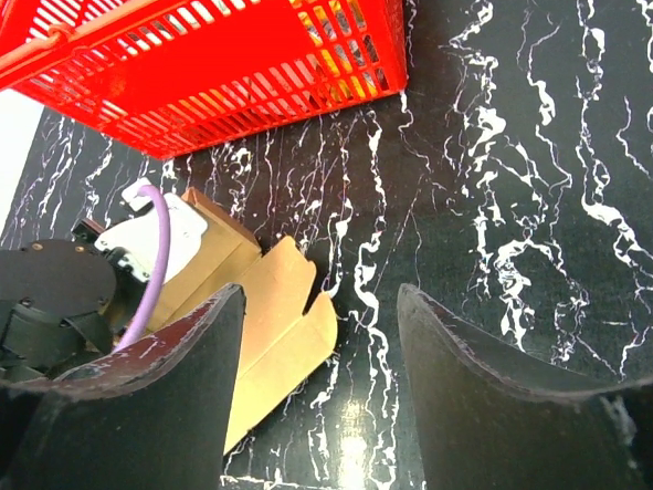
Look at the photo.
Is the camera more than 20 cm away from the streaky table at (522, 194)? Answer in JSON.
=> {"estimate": true}
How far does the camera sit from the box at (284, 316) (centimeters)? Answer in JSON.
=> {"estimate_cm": 43.4}
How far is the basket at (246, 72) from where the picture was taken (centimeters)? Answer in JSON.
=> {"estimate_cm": 45.2}
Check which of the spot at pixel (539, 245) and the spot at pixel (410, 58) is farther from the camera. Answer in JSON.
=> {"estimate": "spot at pixel (410, 58)"}
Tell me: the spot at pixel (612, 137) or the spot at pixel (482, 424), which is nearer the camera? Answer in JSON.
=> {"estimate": "spot at pixel (482, 424)"}
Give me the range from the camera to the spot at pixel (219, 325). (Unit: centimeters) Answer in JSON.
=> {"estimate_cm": 11.6}
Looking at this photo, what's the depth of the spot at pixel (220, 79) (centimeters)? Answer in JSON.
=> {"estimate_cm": 46.3}
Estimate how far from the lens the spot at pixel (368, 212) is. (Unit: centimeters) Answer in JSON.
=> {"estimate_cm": 46.6}
